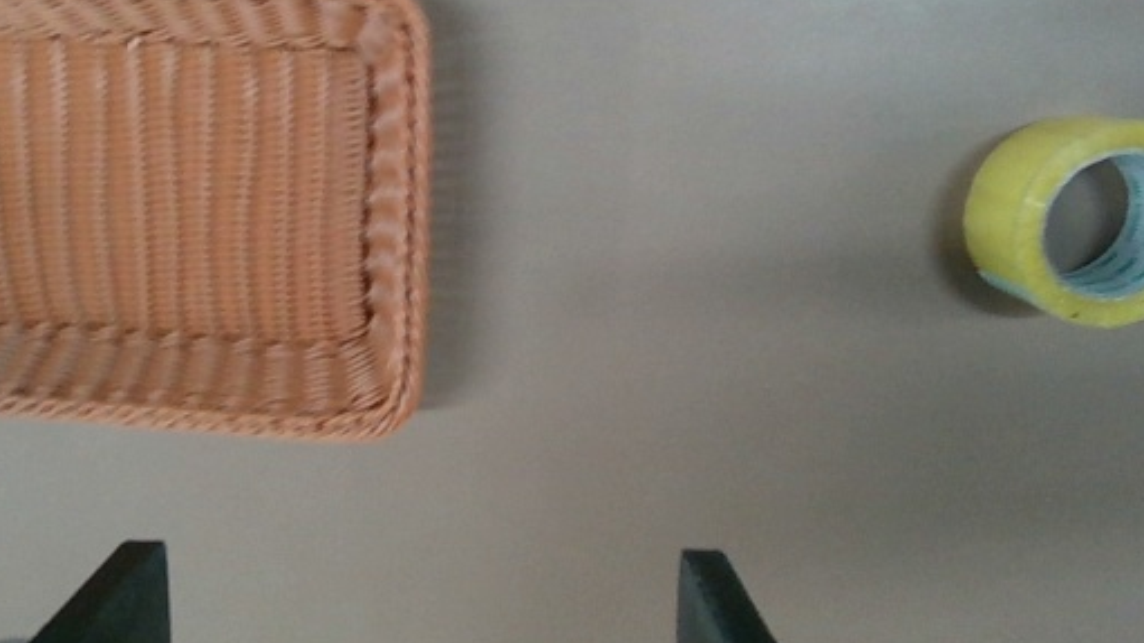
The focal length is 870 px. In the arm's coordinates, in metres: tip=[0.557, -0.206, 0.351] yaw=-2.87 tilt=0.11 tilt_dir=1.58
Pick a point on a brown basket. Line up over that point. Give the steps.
Brown basket: pixel (86, 189)
Spot straight below the gripper: (479, 254)
Error right in the image ~ -0.230 m
Error up in the image ~ 0.042 m
Image right, in the arm's axes = (cos(yaw), sin(yaw)) = (cos(-2.87), sin(-2.87)) = (-0.963, -0.268)
Image up, in the arm's axes = (-sin(yaw), cos(yaw)) = (0.268, -0.963)
Move = error right * image right + error up * image up = -0.230 * (-0.963, -0.268) + 0.042 * (0.268, -0.963) = (0.233, 0.021) m
Goal = tip + move = (0.557, -0.206) + (0.233, 0.021) = (0.790, -0.185) m
Distance to move = sqrt(0.233**2 + 0.021**2) = 0.234 m
Already lined up (within 0.02 m)? 0.234 >= 0.02, so no
